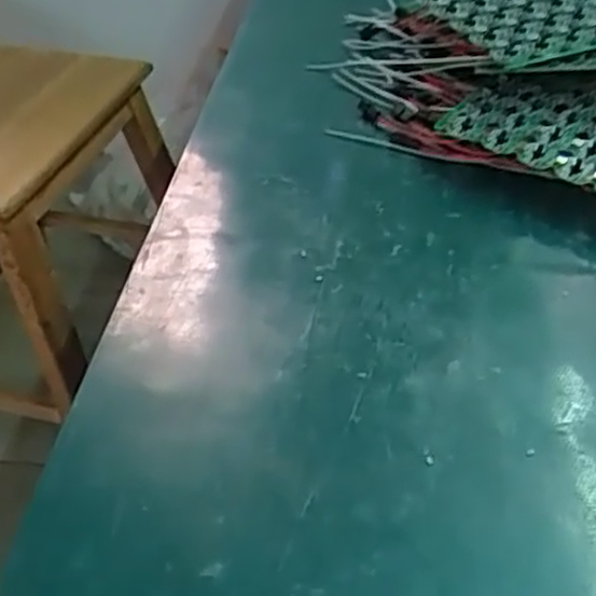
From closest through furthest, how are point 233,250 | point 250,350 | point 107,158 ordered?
point 250,350 < point 233,250 < point 107,158

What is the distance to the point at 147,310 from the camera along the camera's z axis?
376 millimetres

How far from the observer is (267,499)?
0.985ft

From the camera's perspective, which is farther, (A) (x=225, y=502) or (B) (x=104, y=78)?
(B) (x=104, y=78)

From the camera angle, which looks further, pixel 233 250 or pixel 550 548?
pixel 233 250

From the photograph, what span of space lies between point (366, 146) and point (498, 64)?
9.0 cm

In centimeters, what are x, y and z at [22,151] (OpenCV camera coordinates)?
(-35.5, -18.9, 101.6)

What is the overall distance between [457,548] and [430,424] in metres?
0.06

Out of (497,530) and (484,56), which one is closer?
(497,530)

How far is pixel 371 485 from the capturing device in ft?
1.00

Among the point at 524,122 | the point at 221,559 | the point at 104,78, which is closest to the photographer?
the point at 221,559

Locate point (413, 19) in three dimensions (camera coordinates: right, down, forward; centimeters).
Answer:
(7.8, -18.9, 54.2)

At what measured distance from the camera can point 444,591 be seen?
0.905ft

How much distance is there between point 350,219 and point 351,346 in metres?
0.09

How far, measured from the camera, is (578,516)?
299 millimetres

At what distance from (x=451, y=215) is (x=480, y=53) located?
0.11 m

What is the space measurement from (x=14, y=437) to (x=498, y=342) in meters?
0.97

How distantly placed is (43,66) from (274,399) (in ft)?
2.88

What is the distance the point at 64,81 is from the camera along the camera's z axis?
104.4 cm

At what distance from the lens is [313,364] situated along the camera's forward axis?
354 mm

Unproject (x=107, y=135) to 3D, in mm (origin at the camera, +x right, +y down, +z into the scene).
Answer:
(-244, -208, 1013)

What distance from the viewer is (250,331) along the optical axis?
1.201 ft

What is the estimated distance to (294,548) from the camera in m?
0.28
